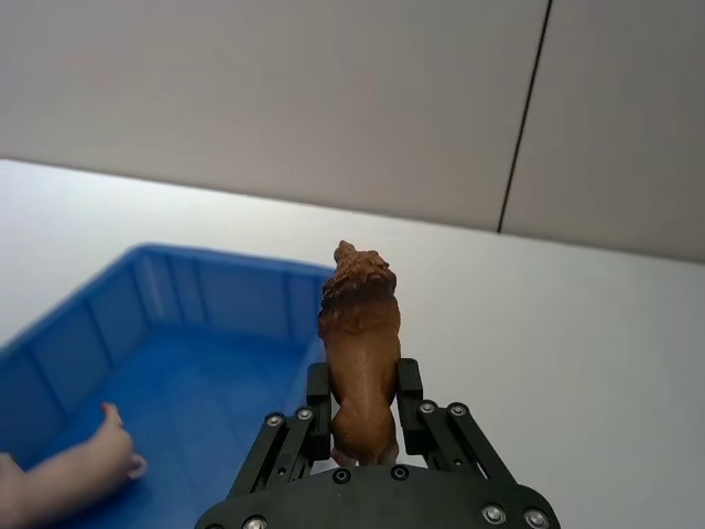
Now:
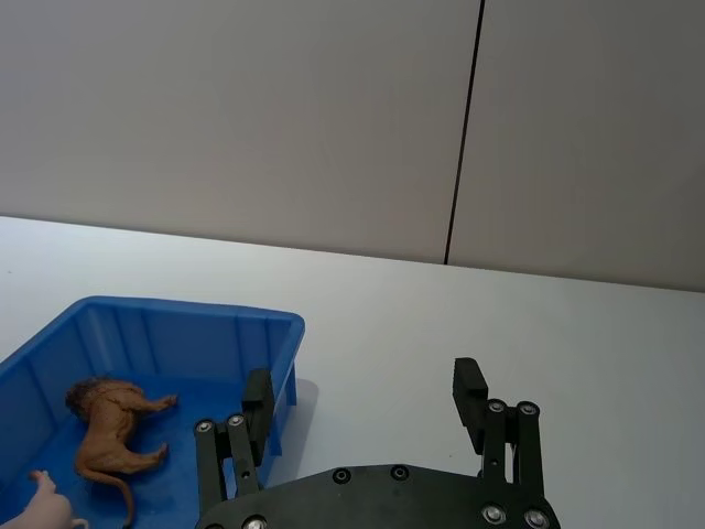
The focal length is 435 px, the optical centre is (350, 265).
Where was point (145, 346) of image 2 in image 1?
[196, 296]
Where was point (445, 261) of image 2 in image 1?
[499, 228]
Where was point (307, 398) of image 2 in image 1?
hidden
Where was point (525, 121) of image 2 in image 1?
[604, 79]
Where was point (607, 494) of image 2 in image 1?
[668, 482]
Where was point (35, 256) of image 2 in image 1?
[92, 203]
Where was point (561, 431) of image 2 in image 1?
[618, 413]
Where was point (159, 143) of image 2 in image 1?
[211, 94]
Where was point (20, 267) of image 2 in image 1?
[78, 213]
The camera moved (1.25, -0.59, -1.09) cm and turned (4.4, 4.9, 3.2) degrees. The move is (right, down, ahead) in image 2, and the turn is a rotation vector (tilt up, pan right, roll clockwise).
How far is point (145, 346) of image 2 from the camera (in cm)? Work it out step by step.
Same point in image 1: (196, 296)
Lens distortion: small
With the camera's turn undone = (196, 296) rotated by (-4.4, -4.9, -3.2) degrees = (154, 342)
Disparity in x = 154 - 145 = 9 px, too small to triangulate
Depth ≈ 34.4 cm
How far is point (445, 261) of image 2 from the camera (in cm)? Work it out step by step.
Same point in image 1: (499, 228)
Lens distortion: small
With the camera's turn undone = (499, 228) rotated by (-4.4, -4.9, -3.2) degrees = (457, 255)
Disparity in x = 457 - 445 = 12 px
Pixels from centre = 457 - 350 = 107 px
Depth = (focal length · move right - pixels from centre · move ahead) / disparity = (435 · 1.25 - 107 · (-1.09)) / 12 = (543.75 - (-116.63)) / 12 = 660.38 / 12 = 55.0 cm
